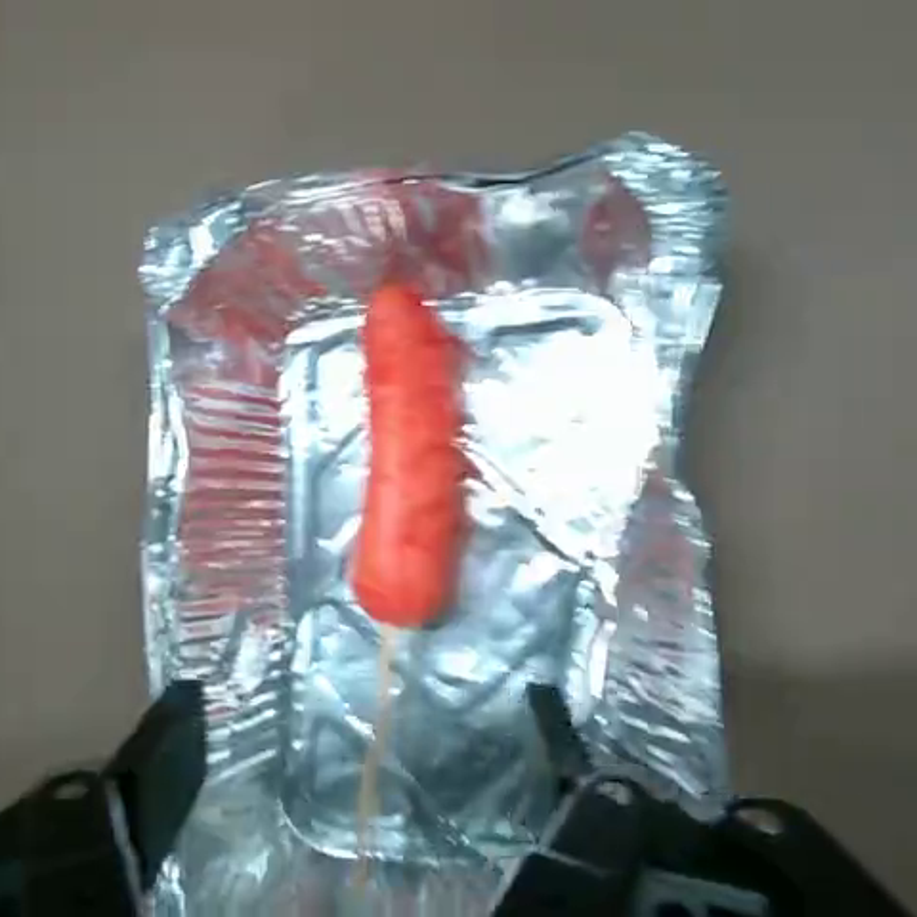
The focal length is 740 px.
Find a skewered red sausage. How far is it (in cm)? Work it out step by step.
Pixel: (413, 461)
Endpoints: (403, 627), (419, 293)
Apparent span = √((419 − 403)² + (627 − 293)²) = 334 px
Physical span ≈ 10.0 cm
Depth = focal length × physical span ÷ apparent span = 740 × 10.0 ÷ 334 = 22.2 cm
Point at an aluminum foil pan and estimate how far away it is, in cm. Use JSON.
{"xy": [235, 518], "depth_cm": 22.1}
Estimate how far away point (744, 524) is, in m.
0.218
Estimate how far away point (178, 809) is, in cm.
12.8
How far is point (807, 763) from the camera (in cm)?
21.0
